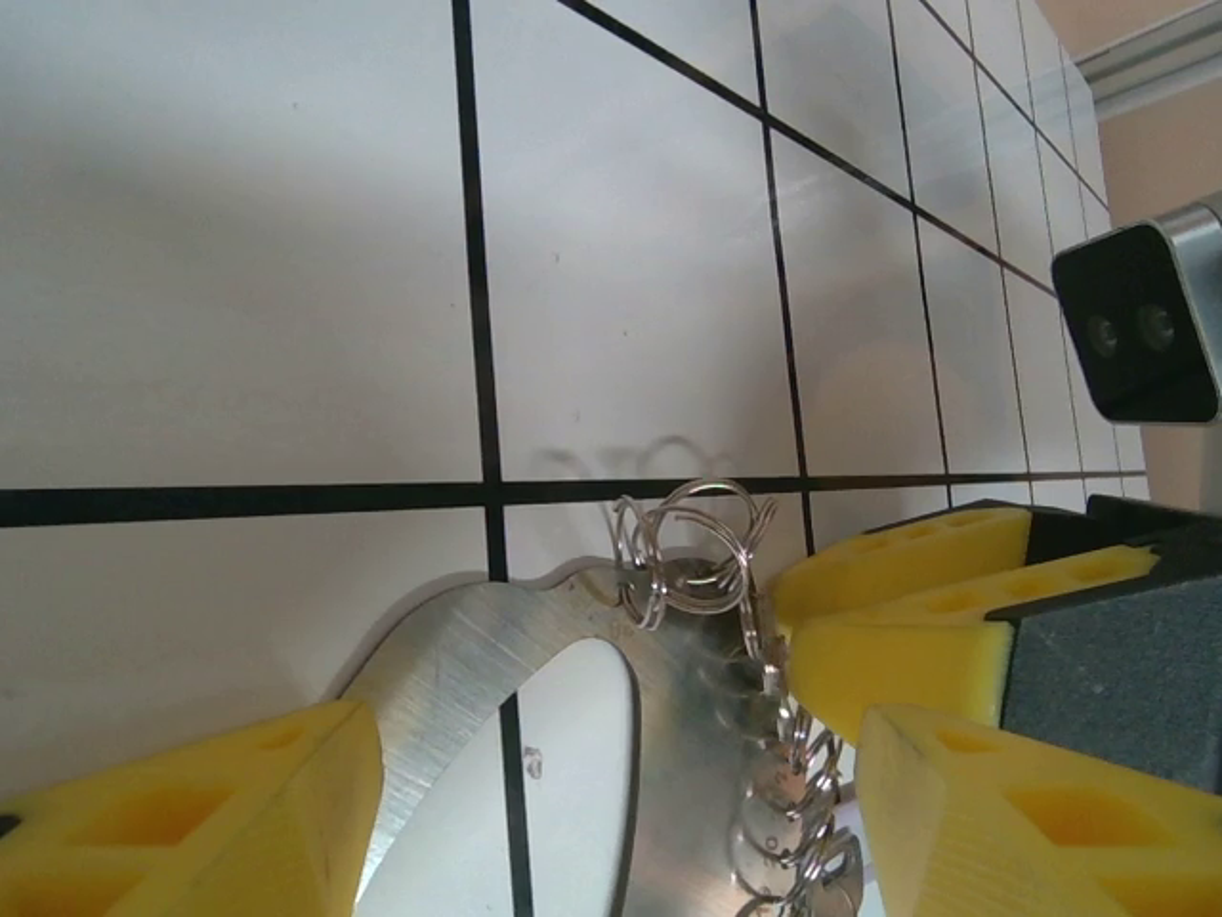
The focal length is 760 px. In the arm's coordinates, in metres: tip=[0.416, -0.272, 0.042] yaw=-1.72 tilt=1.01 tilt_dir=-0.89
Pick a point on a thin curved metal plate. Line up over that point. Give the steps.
Thin curved metal plate: at (464, 650)
Where the gripper would land: (461, 716)
Gap right in the picture ≈ 0.000 m
Gap up in the picture ≈ 0.010 m
Picture right, in the arm's axes = (cos(yaw), sin(yaw)) = (cos(-1.72), sin(-1.72)) = (-0.149, -0.989)
Picture up, in the arm's axes = (-sin(yaw), cos(yaw)) = (0.989, -0.149)
Move = gap right · picture right + gap up · picture up = 0.000 · (-0.149, -0.989) + 0.010 · (0.989, -0.149) = (0.010, -0.001) m
Target = tip + move = (0.416, -0.272) + (0.010, -0.001) = (0.426, -0.273) m
Length of the move = √(0.010² + (-0.001)²) = 0.010 m
Lined up to begin with (within 0.02 m)? 0.010 < 0.02, so yes
